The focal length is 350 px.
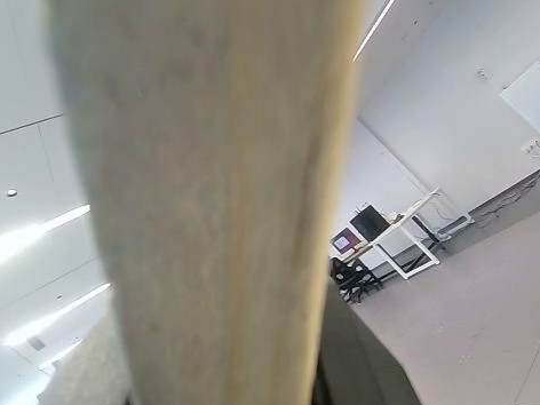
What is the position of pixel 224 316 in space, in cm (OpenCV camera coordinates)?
(-0.7, 1.7, 4.9)

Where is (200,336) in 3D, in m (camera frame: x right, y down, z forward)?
(-0.010, 0.020, 0.050)

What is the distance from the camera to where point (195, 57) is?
4.2 cm

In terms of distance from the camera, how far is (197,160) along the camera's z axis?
4.4cm

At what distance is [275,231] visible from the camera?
4.7cm

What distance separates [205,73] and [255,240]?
22mm

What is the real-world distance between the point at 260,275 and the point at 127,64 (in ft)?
0.104

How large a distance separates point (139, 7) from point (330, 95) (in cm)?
2.4

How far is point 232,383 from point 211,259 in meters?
0.023

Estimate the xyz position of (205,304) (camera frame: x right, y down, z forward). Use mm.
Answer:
(-9, 15, 48)

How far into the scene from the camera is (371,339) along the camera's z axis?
0.066 meters

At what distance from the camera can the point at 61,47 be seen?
40mm

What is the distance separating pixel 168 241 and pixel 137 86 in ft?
0.065

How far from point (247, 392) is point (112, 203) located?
0.123 feet

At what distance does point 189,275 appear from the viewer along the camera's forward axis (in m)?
0.047

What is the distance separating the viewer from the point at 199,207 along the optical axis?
4.5 cm

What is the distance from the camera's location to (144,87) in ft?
0.140

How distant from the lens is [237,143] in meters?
0.045
